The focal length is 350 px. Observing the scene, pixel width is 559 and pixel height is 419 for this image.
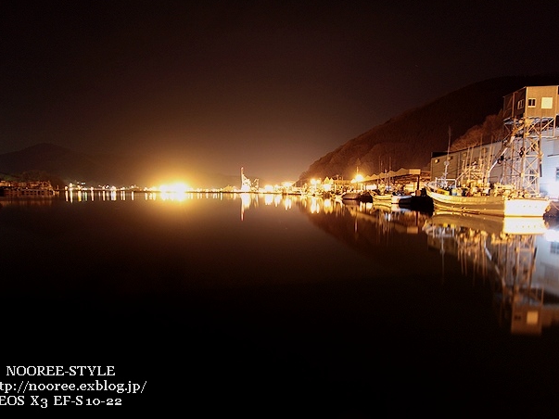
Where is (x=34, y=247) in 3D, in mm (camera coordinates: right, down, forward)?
(-8463, 1330, 12331)

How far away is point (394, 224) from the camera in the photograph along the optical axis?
20.1 metres

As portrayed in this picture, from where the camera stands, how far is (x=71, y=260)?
33.1ft

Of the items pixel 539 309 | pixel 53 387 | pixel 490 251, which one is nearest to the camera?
pixel 53 387

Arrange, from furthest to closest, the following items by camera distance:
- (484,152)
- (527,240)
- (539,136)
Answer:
(484,152), (539,136), (527,240)

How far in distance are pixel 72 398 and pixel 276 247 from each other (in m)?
8.97

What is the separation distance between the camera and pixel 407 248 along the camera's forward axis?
39.2 ft

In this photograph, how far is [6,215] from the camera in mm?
25841

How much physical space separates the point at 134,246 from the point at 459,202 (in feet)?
82.7

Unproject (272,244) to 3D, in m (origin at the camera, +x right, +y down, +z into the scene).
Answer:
(-0.27, 1.28, 12.99)

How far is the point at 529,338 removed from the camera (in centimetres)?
474

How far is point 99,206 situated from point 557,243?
130 feet

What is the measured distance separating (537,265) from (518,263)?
41 centimetres

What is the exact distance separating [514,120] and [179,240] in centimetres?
2549

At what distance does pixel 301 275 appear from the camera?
8.33 metres

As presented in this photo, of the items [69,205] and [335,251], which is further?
[69,205]

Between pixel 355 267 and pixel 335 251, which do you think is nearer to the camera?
pixel 355 267

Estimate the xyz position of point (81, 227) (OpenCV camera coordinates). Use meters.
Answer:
(-10.18, 0.93, 18.26)

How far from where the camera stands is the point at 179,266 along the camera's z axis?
9310mm

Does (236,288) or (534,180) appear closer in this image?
(236,288)

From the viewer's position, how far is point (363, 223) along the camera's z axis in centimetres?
2061

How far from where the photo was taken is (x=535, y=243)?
12931 millimetres

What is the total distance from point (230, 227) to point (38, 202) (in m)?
41.3
